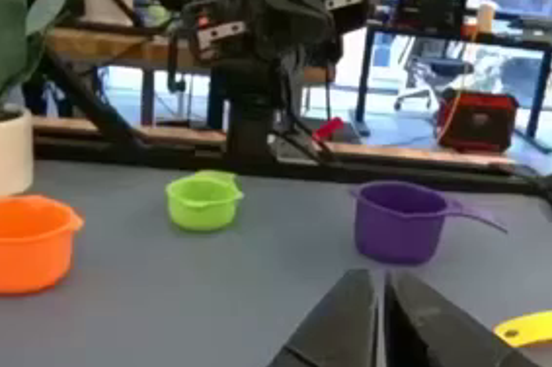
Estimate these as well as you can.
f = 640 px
The breadth of the green cup @ (203,196) is about 67 mm.
Measured from the camera, the green cup @ (203,196) is 605 mm away.
The camera is separated from the purple cup @ (394,221) by 550 mm.
